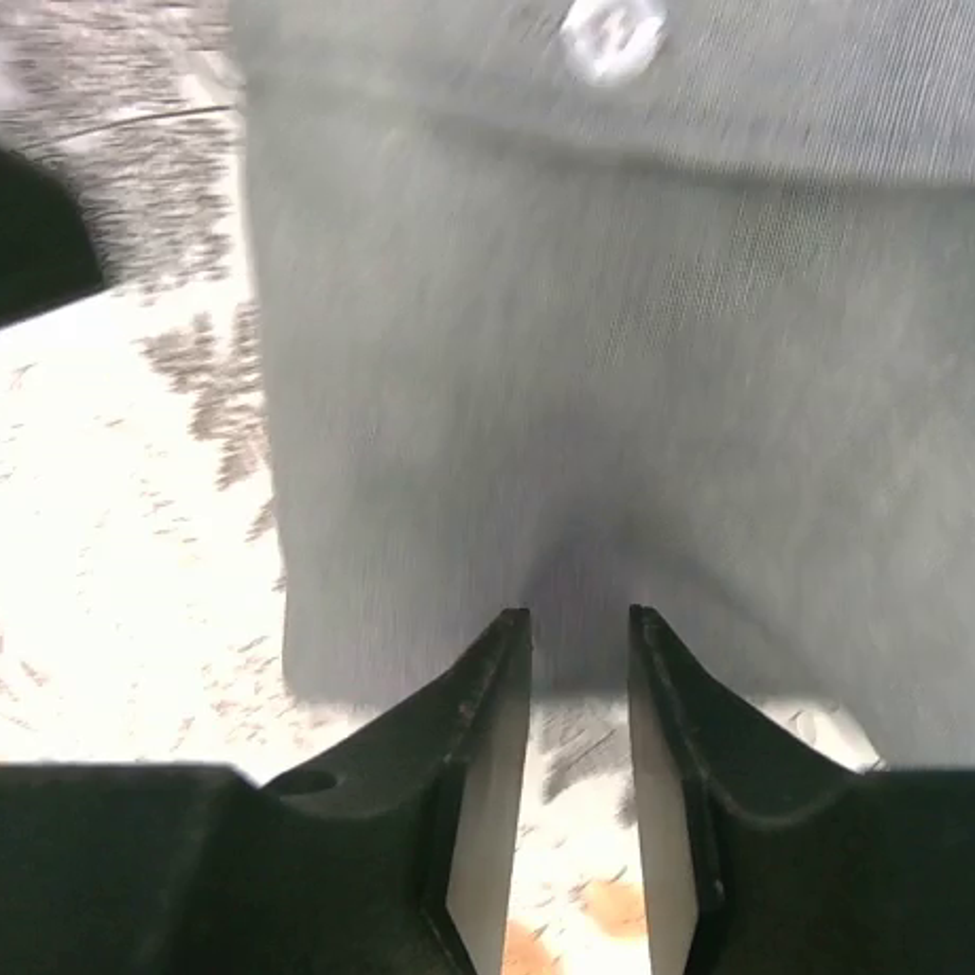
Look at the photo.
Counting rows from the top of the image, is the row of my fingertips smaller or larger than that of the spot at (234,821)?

smaller

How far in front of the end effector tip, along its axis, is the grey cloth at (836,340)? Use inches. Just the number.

1.3

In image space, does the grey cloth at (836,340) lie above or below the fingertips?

above

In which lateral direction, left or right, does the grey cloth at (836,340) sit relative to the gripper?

right

